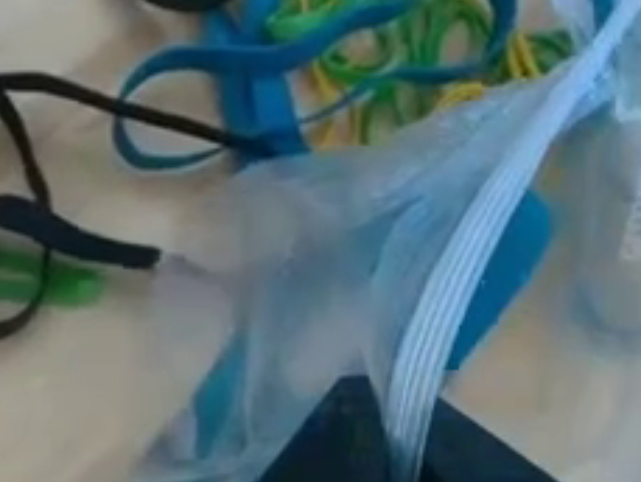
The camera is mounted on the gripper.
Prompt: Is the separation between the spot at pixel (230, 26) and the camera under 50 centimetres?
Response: yes

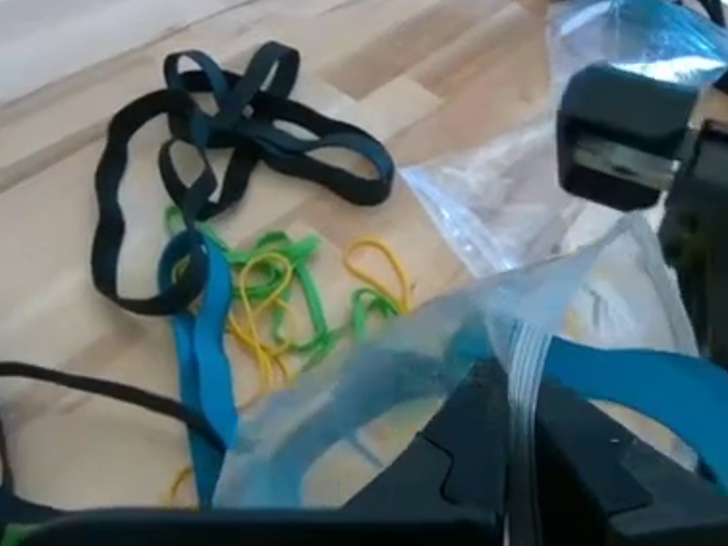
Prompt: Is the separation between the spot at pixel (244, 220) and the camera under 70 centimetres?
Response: yes

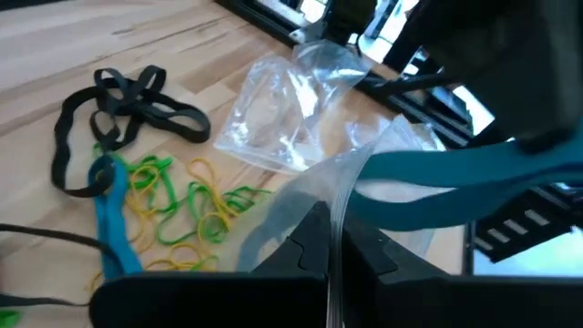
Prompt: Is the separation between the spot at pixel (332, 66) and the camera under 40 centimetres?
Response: no

